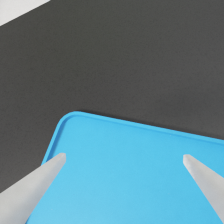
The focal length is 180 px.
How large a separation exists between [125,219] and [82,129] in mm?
140

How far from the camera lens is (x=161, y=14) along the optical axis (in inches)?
14.34

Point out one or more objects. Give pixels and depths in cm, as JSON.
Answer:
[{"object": "tray", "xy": [133, 174], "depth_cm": 25.0}]

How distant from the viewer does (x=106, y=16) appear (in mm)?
390

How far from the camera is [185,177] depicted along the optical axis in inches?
9.33

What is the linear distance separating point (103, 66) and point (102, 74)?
17mm

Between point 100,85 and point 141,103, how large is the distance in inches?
3.24

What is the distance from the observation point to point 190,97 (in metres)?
0.283

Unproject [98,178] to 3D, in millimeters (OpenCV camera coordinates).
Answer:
(-19, 93, 257)

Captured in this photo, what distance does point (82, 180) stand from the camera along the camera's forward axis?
259 mm

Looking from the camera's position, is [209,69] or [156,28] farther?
[156,28]

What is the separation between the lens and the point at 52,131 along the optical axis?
11.93 inches

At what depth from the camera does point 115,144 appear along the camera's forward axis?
0.271 meters

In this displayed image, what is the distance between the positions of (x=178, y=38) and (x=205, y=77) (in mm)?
96

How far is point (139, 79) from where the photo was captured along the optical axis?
1.026 ft

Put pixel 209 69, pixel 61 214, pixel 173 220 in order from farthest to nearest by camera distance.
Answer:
pixel 209 69 > pixel 61 214 > pixel 173 220

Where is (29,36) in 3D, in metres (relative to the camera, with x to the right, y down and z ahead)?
(-0.182, -0.167, 0.406)

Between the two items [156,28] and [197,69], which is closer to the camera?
[197,69]
